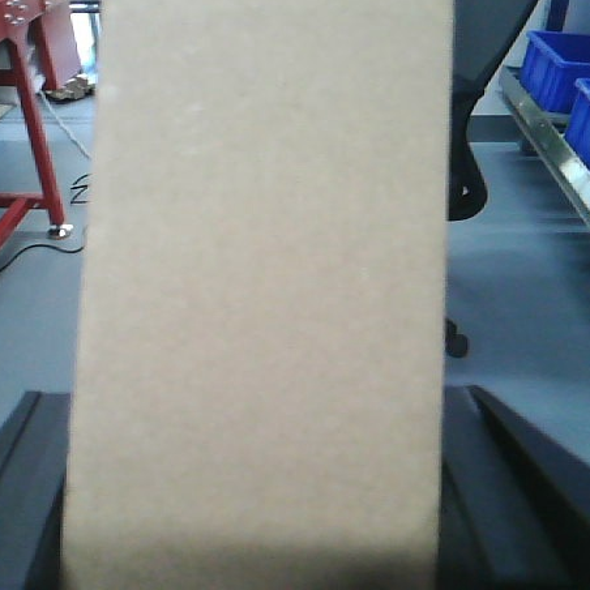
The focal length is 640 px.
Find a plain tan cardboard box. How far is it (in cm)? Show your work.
Pixel: (257, 406)
Endpoints: (86, 272), (442, 281)
Apparent size = √((442 − 86)² + (281 − 272)²) = 356 px
True size ≈ 4.4 cm
Distance from the camera = focal length × true size ÷ apparent size = 640 × 4.4 ÷ 356 = 7.9 cm
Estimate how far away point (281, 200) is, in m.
0.084
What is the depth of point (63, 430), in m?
0.089
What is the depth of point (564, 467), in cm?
8.0
